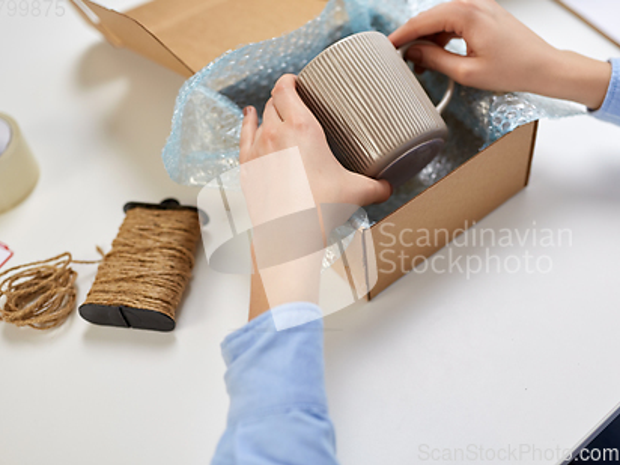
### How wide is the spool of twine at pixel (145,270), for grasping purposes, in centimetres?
Roughly 5.8 centimetres

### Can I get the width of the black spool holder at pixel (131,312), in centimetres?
Roughly 6.3 centimetres

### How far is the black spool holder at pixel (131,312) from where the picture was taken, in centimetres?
Roughly 56.3 centimetres

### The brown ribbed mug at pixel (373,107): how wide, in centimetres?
Roughly 7.2 centimetres

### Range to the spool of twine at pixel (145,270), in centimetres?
Roughly 57.3 centimetres

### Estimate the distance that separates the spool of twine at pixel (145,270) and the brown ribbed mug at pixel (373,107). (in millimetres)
Roughly 191 millimetres

